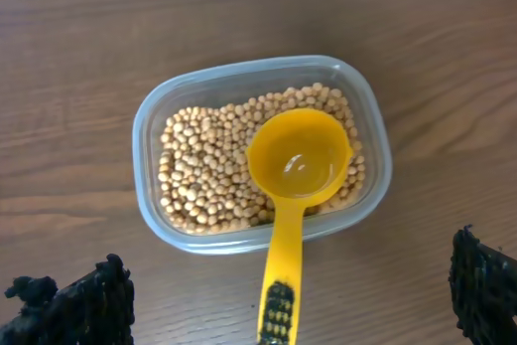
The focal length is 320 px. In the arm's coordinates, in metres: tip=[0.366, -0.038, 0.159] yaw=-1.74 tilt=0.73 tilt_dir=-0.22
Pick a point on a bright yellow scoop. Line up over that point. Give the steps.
Bright yellow scoop: at (297, 166)
Going straight down, the gripper lands at: (271, 274)
Gap right in the picture ≈ 0.018 m
Gap up in the picture ≈ 0.071 m
Picture right, in the arm's axes = (cos(yaw), sin(yaw)) = (cos(-1.74), sin(-1.74)) = (-0.168, -0.986)
Picture up, in the arm's axes = (-sin(yaw), cos(yaw)) = (0.986, -0.168)
Move = gap right * picture right + gap up * picture up = 0.018 * (-0.168, -0.986) + 0.071 * (0.986, -0.168) = (0.067, -0.030) m
New position = tip + move = (0.366, -0.038) + (0.067, -0.030) = (0.433, -0.068) m
Length of the move = sqrt(0.067^2 + (-0.030)^2) = 0.073 m
Lined up to begin with (within 0.02 m)? 0.073 >= 0.02, so no
